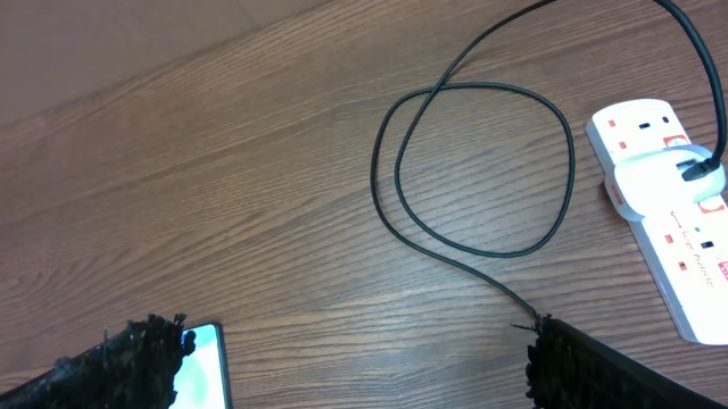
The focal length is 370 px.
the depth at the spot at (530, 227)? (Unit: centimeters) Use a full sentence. The camera is separated from the spot at (530, 227) by 34 cm.
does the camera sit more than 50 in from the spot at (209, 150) no
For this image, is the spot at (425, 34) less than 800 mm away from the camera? yes
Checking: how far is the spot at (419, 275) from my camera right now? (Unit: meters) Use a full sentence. In camera coordinates, the spot at (419, 275) has a depth of 0.36 m.
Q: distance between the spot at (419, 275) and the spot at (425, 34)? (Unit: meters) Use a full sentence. Measured point to point, the spot at (419, 275) and the spot at (425, 34) are 0.27 m apart.
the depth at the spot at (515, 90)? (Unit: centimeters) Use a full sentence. The depth of the spot at (515, 90) is 38 cm.
